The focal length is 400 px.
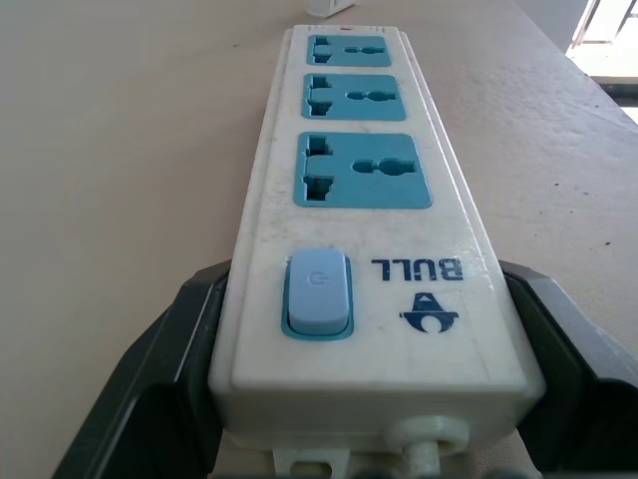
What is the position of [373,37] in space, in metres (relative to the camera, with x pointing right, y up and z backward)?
(0.024, 0.089, -0.171)

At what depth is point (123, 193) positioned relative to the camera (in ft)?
0.491

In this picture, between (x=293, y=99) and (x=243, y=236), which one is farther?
(x=293, y=99)

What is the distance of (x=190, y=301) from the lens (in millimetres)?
74

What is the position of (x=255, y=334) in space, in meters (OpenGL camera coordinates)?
(-0.011, -0.016, -0.067)

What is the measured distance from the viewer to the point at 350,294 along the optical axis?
7.3 centimetres

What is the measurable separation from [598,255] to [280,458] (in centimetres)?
11.3

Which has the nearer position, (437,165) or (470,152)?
(437,165)

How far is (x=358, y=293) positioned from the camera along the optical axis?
0.242 feet

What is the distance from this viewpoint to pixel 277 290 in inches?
2.90

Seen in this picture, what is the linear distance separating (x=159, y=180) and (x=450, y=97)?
5.73 inches

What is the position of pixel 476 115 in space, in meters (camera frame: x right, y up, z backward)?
(0.074, 0.060, -0.186)

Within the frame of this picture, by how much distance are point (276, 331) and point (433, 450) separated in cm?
3.5

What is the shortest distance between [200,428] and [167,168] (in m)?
0.121

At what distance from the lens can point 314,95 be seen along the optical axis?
0.429 ft

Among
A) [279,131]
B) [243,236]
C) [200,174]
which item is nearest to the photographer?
[243,236]

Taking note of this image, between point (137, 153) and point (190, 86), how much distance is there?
0.209 ft

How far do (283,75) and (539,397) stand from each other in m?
0.129

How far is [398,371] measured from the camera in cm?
6.4

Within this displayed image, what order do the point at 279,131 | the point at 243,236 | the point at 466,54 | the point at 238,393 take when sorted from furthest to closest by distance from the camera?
the point at 466,54 > the point at 279,131 > the point at 243,236 > the point at 238,393

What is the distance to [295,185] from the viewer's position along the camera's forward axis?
0.096m

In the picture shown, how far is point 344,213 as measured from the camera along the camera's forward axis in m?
0.089
